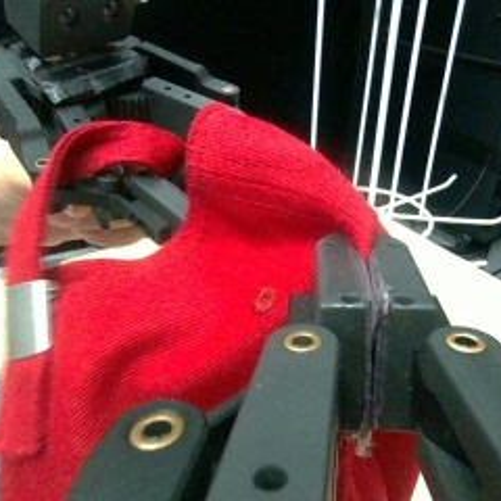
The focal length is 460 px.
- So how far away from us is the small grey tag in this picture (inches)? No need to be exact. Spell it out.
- five inches
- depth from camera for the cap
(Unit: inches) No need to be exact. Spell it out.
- five inches
